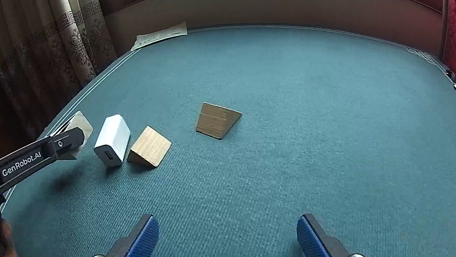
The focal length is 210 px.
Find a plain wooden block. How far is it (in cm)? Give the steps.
Pixel: (150, 148)
Edge pixels: (135, 141), (162, 159)
Apparent size = sqrt((162 - 135)^2 + (159 - 141)^2) = 32 px
Actual size ≈ 2.8 cm
Distance = focal length * actual size / apparent size = 210 * 2.8 / 32 = 18.4 cm
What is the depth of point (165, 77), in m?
0.289
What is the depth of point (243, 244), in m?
0.123
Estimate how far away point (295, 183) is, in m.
0.146
